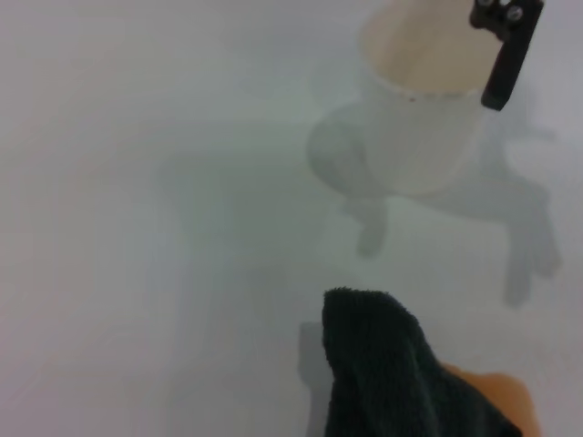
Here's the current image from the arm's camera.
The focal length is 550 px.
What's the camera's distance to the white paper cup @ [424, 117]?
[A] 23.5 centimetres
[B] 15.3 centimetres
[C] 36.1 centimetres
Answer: A
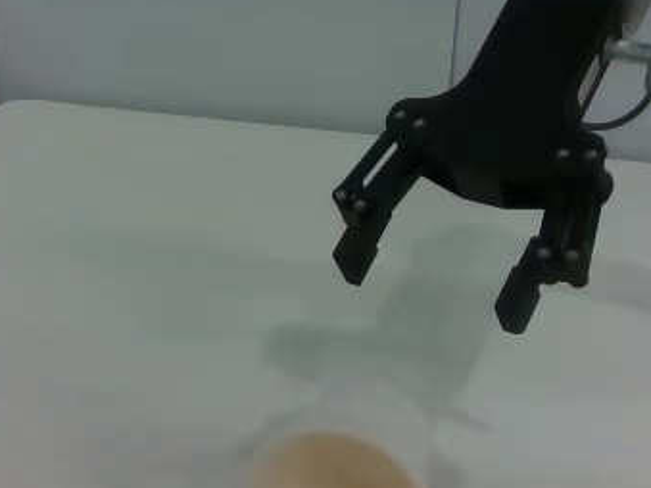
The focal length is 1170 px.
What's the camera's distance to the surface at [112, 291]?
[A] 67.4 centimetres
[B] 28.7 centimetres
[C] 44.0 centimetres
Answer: A
